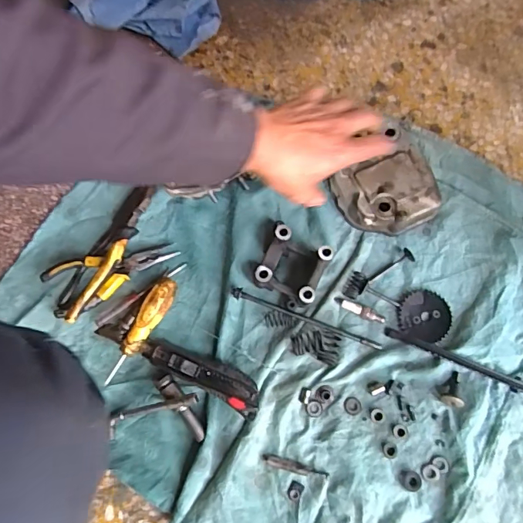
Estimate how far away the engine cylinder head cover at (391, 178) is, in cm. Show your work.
Opposite edges: (385, 122), (438, 211)
Physical size ≈ 12.6 cm
Size in the image = √((438 − 385)² + (211 − 122)²) = 104 px
Focal length ≈ 450 px
Distance = focal length × physical size / size in the image = 450 × 12.6 / 104 = 54.5 cm
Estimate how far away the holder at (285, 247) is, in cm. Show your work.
Opposite edges: (323, 245), (294, 308)
Physical size ≈ 8.0 cm
Size in the image = √((323 − 294)² + (308 − 245)²) = 69 px
Distance = focal length × physical size / size in the image = 450 × 8.0 / 69 = 52.2 cm
